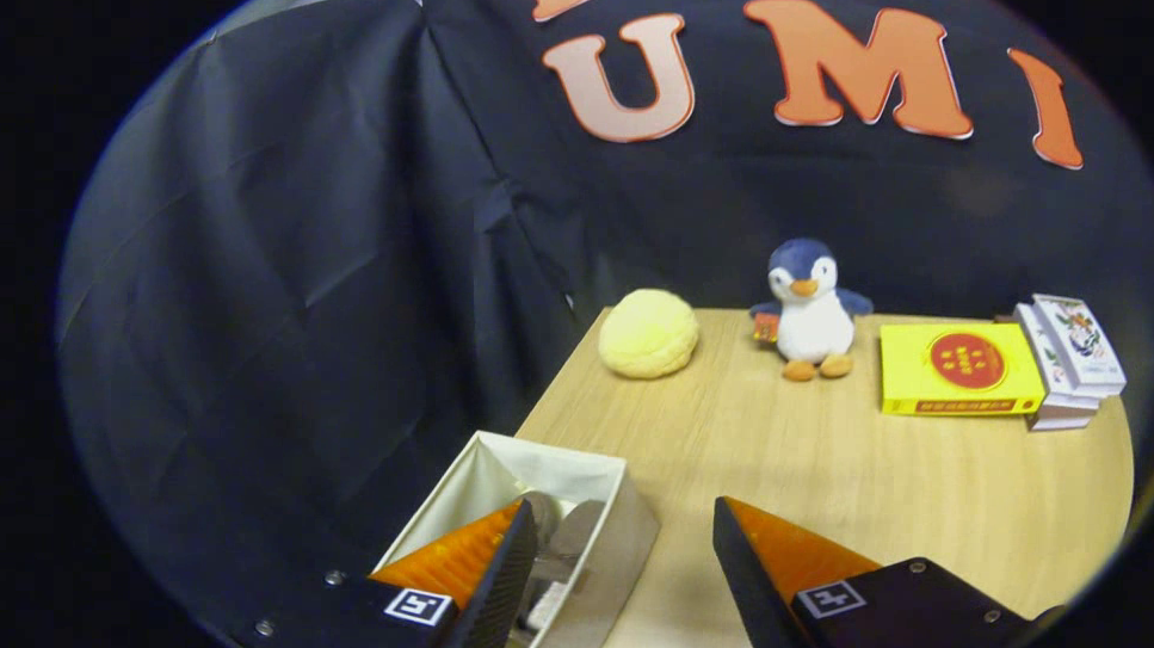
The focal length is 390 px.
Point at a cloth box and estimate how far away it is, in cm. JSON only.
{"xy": [608, 548], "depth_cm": 28.9}
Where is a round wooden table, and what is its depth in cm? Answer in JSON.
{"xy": [858, 476], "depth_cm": 39.0}
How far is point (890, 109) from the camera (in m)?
0.394
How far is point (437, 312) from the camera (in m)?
0.863
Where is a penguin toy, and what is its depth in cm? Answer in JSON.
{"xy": [808, 312], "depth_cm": 51.5}
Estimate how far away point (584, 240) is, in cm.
97.1
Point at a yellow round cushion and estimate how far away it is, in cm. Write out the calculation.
Position in the image: (648, 333)
Opposite edges: (601, 327), (697, 342)
Size in the image = sqrt((697 - 601)^2 + (342 - 327)^2) = 97 px
Actual size ≈ 15.6 cm
Distance from the camera = focal length * actual size / size in the image = 390 * 15.6 / 97 = 62.7 cm
